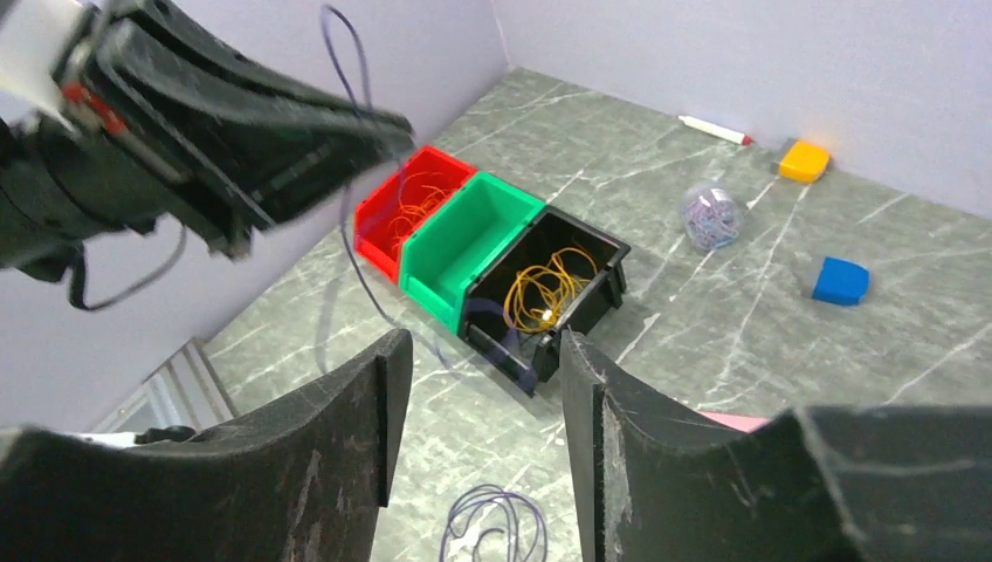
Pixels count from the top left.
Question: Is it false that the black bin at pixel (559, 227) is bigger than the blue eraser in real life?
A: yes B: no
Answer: B

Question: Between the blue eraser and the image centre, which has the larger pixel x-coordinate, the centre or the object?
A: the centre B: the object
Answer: B

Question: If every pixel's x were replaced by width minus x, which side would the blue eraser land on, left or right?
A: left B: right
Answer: A

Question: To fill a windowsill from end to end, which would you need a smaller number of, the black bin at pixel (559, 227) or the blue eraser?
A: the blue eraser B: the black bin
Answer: B

